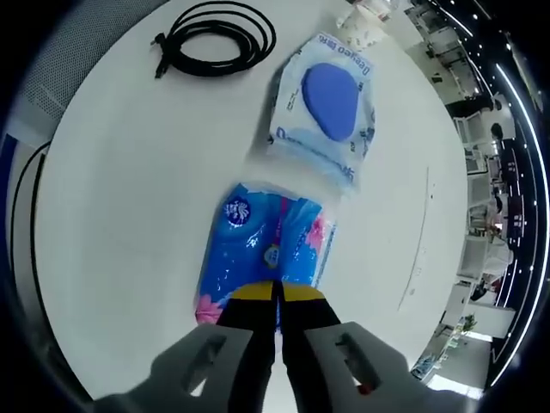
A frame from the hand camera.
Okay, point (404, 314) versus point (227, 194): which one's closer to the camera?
Point (227, 194).
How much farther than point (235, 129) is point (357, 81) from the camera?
~0.048 m.
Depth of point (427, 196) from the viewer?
~0.271 m.
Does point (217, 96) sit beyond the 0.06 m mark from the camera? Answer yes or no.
Yes.
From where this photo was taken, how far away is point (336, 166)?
~0.157 m.
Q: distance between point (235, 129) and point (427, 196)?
~0.361 m.
